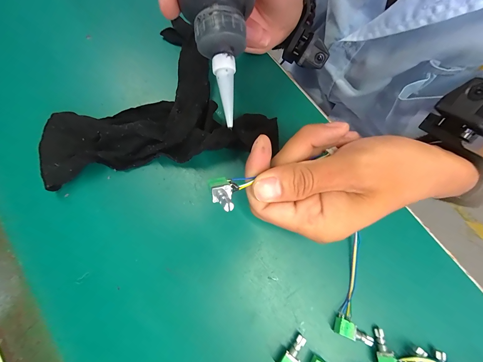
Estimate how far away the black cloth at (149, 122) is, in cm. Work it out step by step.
Edges: (39, 160), (276, 119)
Physical size ~ 22.9 cm
Apparent size = sqrt((276 - 39)**2 + (160 - 119)**2) = 241 px
Focal length ~ 230 px
Depth = focal length * physical size / apparent size = 230 * 22.9 / 241 = 21.9 cm
